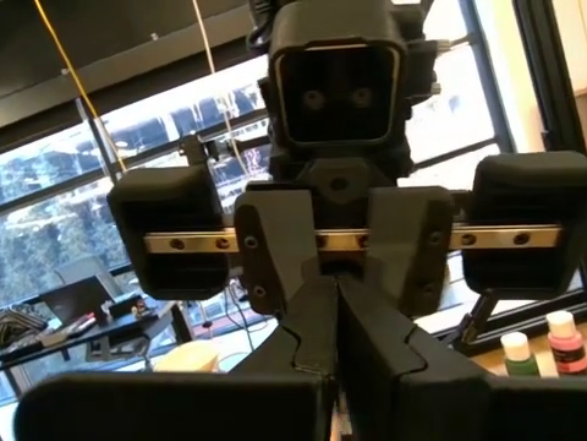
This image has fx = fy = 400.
Point (176, 157) has a depth from the camera of 324 cm.
In the real scene, point (229, 244) and point (499, 80) are separated by 357 cm, point to point.
Measured from the camera, point (182, 214) is 17 cm away.
Point (499, 80) sits deeper in the scene than point (307, 365), by 306 cm.
By my estimate, point (256, 77) is 309 cm from the camera.
The estimated depth of point (459, 126) from the camera is 341 cm.
The real-world distance between point (182, 214) and point (176, 157) is approximately 323 cm.
The distance from the camera to point (229, 244) is 17 cm.
